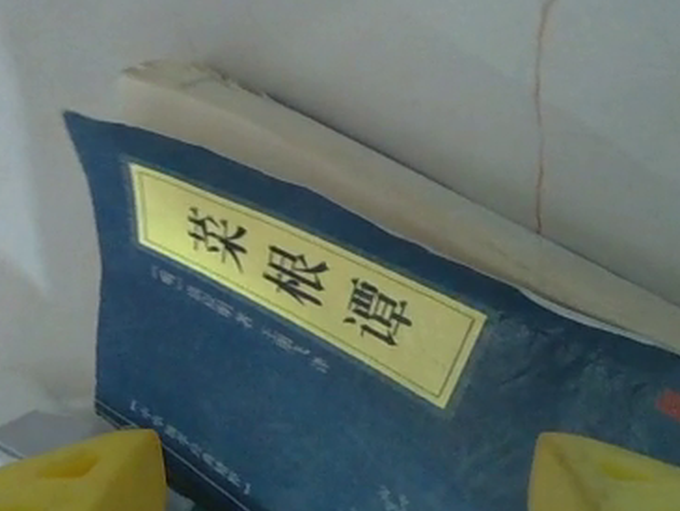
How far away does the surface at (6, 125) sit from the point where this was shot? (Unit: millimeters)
247
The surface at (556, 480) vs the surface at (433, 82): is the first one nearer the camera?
Yes
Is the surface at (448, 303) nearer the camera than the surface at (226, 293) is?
Yes
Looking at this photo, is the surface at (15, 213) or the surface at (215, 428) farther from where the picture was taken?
surface at (15, 213)
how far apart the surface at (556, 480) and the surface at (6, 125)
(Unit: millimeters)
224
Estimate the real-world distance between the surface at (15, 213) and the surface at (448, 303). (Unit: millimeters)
172
